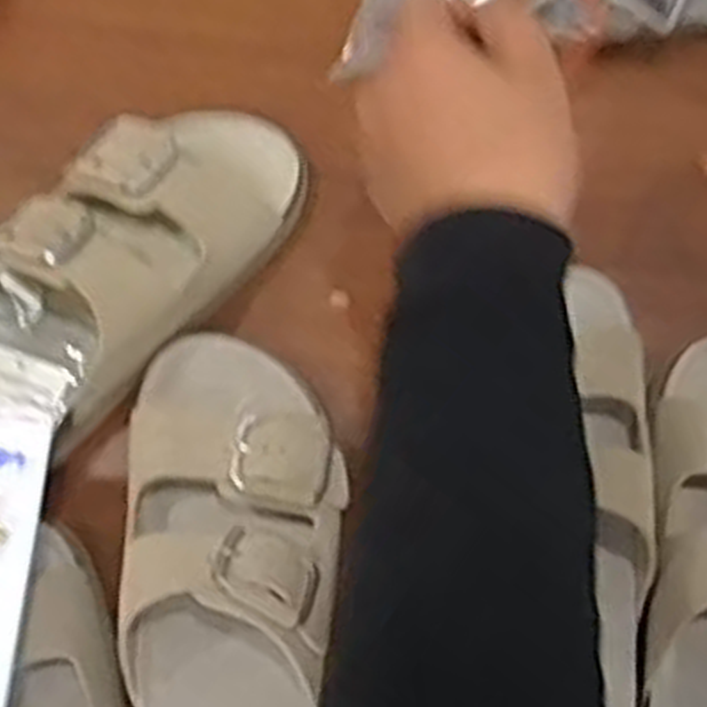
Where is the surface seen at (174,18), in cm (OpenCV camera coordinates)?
(-9.9, -18.6, 64.6)

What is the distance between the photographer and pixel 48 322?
1.868ft

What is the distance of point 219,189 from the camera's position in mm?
587

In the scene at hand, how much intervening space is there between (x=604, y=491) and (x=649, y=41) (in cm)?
26.1

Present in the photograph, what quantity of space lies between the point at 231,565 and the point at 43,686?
12.0 cm

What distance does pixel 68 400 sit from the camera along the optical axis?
55.7 centimetres

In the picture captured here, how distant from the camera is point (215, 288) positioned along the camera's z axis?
0.572 m

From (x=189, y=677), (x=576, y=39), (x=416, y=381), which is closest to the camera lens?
(x=416, y=381)

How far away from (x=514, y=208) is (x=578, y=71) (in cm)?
23.1

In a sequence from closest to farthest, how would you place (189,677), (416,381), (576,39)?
1. (416,381)
2. (189,677)
3. (576,39)

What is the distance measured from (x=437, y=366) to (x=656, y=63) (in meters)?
0.297

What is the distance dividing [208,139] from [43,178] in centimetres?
9.4

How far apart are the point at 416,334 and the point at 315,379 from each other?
0.625 ft

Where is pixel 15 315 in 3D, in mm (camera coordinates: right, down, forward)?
(-162, -18, 560)

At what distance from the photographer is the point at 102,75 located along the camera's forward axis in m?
0.635

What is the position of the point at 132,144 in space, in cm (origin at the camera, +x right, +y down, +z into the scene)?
(-11.0, -10.4, 57.9)

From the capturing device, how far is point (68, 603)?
52.3 centimetres

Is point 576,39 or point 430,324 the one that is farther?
point 576,39

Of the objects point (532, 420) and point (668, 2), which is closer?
point (532, 420)

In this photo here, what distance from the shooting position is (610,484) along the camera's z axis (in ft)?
1.612

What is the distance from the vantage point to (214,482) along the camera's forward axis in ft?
1.746

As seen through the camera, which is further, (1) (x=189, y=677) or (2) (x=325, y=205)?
(2) (x=325, y=205)

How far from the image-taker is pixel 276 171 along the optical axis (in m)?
0.597
